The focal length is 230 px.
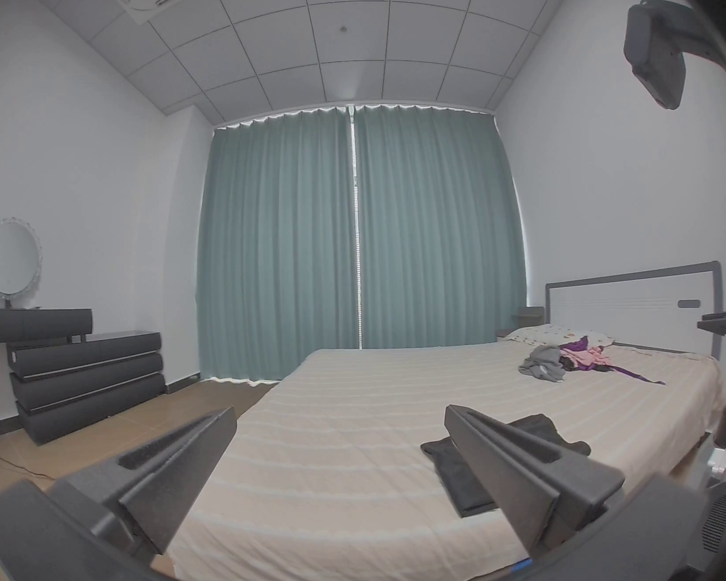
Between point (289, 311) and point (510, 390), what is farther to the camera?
point (289, 311)

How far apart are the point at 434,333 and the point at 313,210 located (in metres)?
1.594

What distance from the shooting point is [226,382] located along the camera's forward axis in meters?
1.947

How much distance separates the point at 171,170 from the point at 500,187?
10.616 ft

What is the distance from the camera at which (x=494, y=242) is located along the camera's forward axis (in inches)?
81.80

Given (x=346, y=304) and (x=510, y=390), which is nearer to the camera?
(x=510, y=390)

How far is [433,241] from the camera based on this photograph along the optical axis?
6.755ft

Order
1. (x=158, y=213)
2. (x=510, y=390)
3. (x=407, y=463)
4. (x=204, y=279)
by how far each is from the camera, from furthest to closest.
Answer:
(x=204, y=279) > (x=158, y=213) > (x=510, y=390) > (x=407, y=463)

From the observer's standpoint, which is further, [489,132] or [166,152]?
[489,132]

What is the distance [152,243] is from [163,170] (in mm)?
729

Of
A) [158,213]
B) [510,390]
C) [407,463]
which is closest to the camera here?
[407,463]

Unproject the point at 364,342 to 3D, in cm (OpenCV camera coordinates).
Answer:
(1.2, 45.6, 199.4)

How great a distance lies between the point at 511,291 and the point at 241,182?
2957 millimetres

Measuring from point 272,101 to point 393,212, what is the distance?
5.889 feet

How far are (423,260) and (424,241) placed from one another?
17.2 centimetres

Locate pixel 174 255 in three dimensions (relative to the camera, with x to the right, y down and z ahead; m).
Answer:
(-1.696, -0.340, 1.669)

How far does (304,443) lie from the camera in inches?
17.80

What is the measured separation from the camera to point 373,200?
81.39 inches

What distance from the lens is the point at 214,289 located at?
1998 millimetres

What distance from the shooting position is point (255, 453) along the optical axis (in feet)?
1.282

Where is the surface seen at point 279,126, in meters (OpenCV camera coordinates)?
(-0.880, -1.836, 2.116)

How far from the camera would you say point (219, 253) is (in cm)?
202.0

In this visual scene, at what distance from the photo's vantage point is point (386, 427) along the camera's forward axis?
0.537 meters
